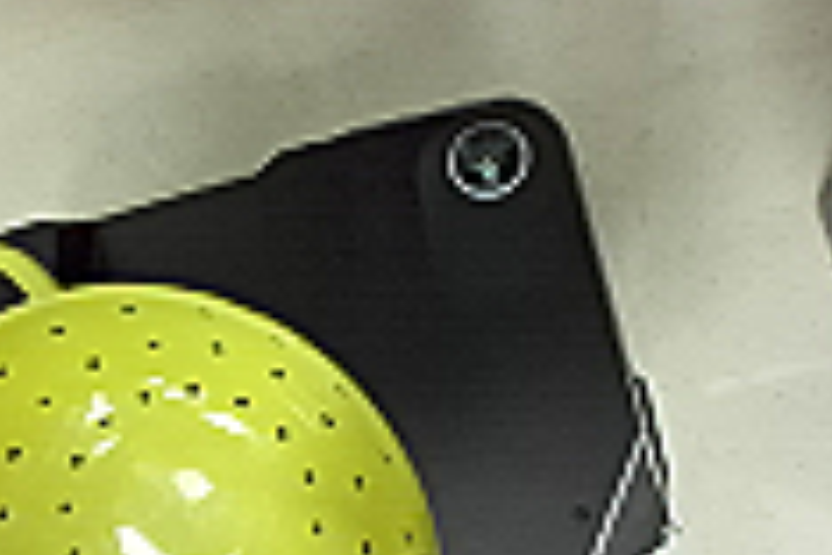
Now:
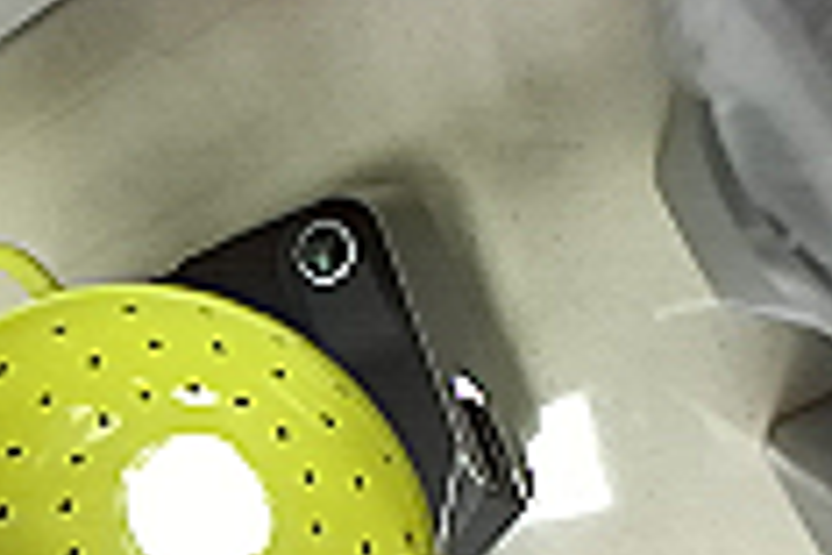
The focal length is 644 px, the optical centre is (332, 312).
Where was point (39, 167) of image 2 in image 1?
[86, 66]
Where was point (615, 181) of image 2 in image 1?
[767, 195]
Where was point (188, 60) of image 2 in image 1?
out of view
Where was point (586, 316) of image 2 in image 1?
[709, 341]
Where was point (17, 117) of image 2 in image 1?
[74, 8]
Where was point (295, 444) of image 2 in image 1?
moved
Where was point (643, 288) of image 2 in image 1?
[783, 320]
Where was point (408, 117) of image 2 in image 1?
[535, 84]
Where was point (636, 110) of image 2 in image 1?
[804, 121]
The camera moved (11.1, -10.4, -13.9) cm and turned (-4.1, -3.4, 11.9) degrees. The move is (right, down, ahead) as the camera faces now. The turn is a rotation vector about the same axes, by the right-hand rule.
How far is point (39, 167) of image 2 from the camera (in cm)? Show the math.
Match in image 1: (86, 66)
Lens distortion: small
With the camera's turn undone = (86, 66) rotated by (4.1, 3.4, -11.9) degrees = (73, 72)
Disparity in y = 72 − 167 = -95 px
Pixels from centre = 72 − 312 = -240 px
Depth = (focal length × move down − pixels from centre × move ahead) ÷ disparity = (644 × (-10.4) − (-240) × (-13.9)) ÷ (-95) = (-6697.6 − 3336) ÷ (-95) = -10033.6 ÷ (-95) = 105.6 cm
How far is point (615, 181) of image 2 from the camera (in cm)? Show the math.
Match in image 1: (767, 195)
Lens distortion: small
With the camera's turn undone = (767, 195) rotated by (4.1, 3.4, -11.9) degrees = (794, 43)
Disparity in x = 794 − 615 = 179 px
Pixels from centre = 794 − 332 = 462 px
Depth = (focal length × move right − pixels from centre × move ahead) ÷ disparity = (644 × 11.1 − 462 × (-13.9)) ÷ 179 = (7148.4 − (-6421.8)) ÷ 179 = 13570.2 ÷ 179 = 75.8 cm
